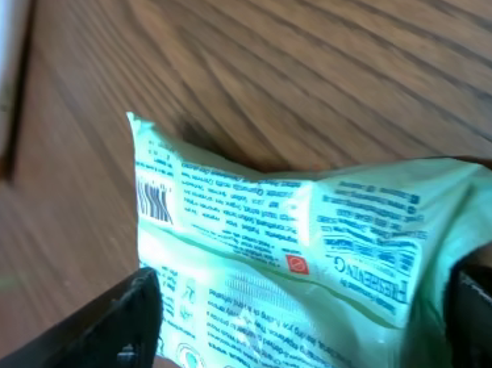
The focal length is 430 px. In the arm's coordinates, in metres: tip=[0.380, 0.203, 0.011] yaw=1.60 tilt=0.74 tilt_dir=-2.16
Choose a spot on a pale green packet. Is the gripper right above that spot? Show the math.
Pale green packet: at (309, 217)
Spot straight below the gripper: (317, 286)
Gap right in the picture ~ -0.002 m
Gap up in the picture ~ 0.016 m
Picture right, in the arm's axes = (cos(yaw), sin(yaw)) = (cos(1.60), sin(1.60)) = (-0.029, 1.000)
Picture up, in the arm's axes = (-sin(yaw), cos(yaw)) = (-1.000, -0.029)
Move = gap right * picture right + gap up * picture up = -0.002 * (-0.029, 1.000) + 0.016 * (-1.000, -0.029) = (-0.016, -0.002) m
Goal = tip + move = (0.380, 0.203) + (-0.016, -0.002) = (0.364, 0.201) m
Distance to move = sqrt((-0.016)**2 + (-0.002)**2) = 0.016 m
Lined up (within 0.02 m)? 0.016 < 0.02, so yes
